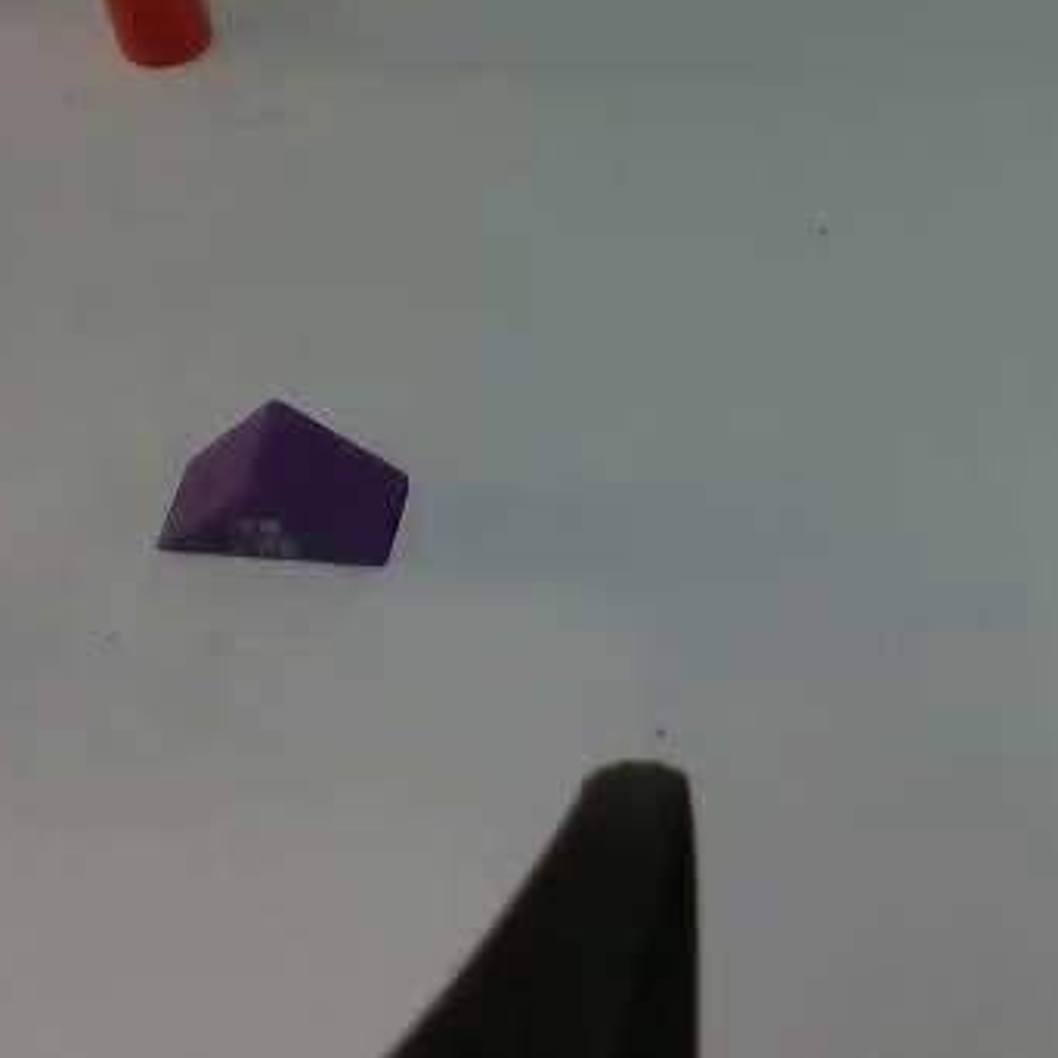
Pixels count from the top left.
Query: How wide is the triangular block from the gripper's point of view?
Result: About 3.8 centimeters
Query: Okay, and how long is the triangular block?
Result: About 5.8 centimeters
